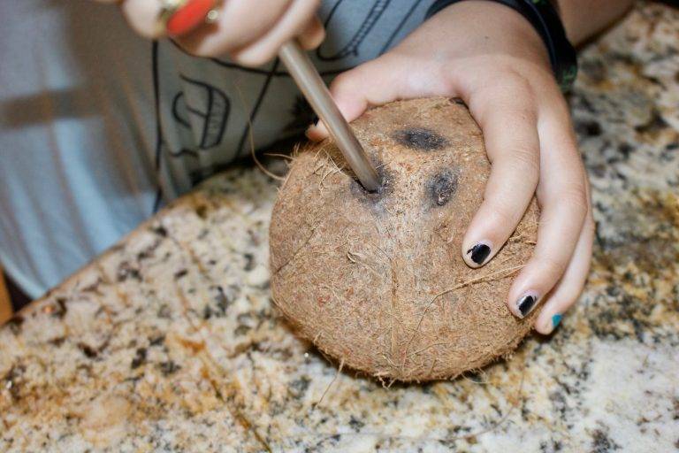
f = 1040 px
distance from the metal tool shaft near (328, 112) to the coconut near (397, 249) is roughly 65 mm
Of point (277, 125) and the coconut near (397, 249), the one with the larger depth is point (277, 125).
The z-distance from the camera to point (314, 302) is 410 mm.
